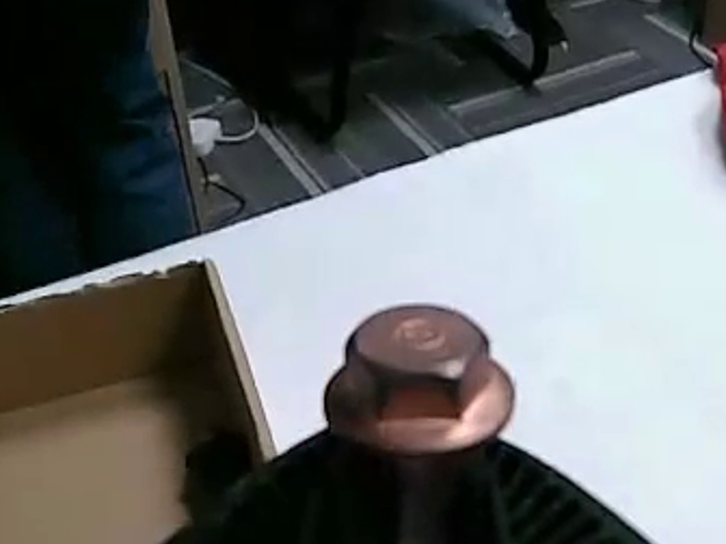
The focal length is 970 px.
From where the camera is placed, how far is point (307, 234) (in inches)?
20.30

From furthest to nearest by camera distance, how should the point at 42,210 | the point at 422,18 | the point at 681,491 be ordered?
the point at 422,18
the point at 42,210
the point at 681,491

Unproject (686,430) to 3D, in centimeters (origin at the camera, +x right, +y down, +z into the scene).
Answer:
(13.2, 6.5, 38.8)

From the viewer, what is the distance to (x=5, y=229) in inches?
45.97

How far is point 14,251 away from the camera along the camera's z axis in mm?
1184

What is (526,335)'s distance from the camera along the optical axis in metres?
0.44

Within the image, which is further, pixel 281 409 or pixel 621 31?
pixel 621 31

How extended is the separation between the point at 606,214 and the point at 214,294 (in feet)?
0.70

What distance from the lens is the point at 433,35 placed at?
81.63 inches

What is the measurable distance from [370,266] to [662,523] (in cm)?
19.8

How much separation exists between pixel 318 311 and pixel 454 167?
136 millimetres

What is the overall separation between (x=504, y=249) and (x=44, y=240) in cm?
83.9

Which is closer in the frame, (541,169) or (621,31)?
(541,169)

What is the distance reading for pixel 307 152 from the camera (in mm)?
1821

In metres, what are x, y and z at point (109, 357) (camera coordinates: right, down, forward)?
(-0.110, 0.037, 0.440)

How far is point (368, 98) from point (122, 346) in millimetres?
1563

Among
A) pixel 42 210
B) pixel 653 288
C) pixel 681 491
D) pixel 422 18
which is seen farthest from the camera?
pixel 422 18

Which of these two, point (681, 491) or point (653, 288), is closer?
point (681, 491)

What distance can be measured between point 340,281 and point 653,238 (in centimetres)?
16.0

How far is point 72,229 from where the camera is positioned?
1.24 meters

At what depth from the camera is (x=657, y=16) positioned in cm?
212.0

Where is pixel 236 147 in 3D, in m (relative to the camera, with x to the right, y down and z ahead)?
(-0.233, -0.231, 1.849)

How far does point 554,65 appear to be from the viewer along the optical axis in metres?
1.99
